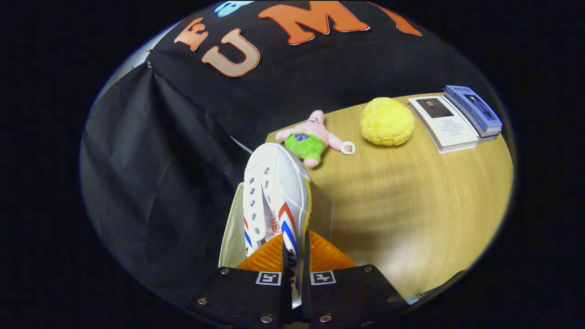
Looking at the storage box near x=231, y=233 and the white shoe near x=274, y=196, what sits nearer the lens is the white shoe.
In the real scene, the storage box near x=231, y=233 and the surface at x=280, y=218 are separated by 234 mm, point to point.
Seen from the camera, of the surface at x=232, y=169 and the surface at x=214, y=221 the further one is the surface at x=232, y=169.
